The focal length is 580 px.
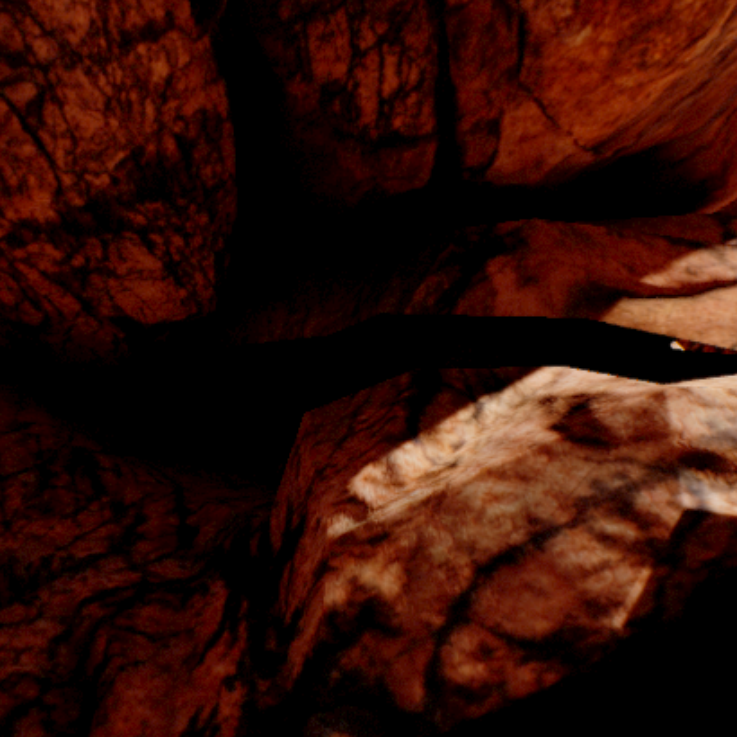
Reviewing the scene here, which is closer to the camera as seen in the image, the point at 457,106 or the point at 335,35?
the point at 335,35

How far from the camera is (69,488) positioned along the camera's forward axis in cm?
673

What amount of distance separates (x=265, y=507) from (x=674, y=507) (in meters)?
4.08

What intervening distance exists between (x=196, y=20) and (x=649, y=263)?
522 cm

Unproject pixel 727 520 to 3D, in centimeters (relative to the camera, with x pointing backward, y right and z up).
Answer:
(-345, 201, -87)

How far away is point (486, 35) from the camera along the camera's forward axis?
20.5 ft

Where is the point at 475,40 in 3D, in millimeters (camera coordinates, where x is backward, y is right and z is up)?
(-6259, 1083, 3411)

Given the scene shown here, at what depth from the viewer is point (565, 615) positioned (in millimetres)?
3501

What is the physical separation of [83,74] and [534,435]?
5.49 meters

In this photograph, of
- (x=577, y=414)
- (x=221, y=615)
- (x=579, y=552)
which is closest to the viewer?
(x=579, y=552)

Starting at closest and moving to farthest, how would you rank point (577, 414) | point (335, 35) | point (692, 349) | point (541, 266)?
point (577, 414), point (335, 35), point (541, 266), point (692, 349)

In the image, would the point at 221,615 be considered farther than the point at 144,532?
No

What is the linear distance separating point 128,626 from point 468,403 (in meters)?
3.81

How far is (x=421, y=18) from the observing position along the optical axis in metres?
5.89

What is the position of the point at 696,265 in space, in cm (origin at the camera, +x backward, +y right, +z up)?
(-652, 344, 108)

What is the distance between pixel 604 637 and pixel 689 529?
0.81m

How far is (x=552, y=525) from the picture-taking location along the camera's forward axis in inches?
154

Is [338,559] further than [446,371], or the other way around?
[446,371]

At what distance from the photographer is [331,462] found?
5.02m

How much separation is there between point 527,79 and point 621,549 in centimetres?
515

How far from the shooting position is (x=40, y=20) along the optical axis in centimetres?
537

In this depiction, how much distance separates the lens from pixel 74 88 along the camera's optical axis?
5.72 meters

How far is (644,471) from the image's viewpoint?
150 inches
